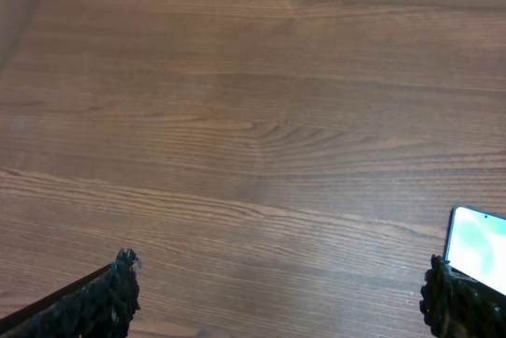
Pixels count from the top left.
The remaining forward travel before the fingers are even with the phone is 229 mm.
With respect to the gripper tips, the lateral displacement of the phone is 244 mm to the right.
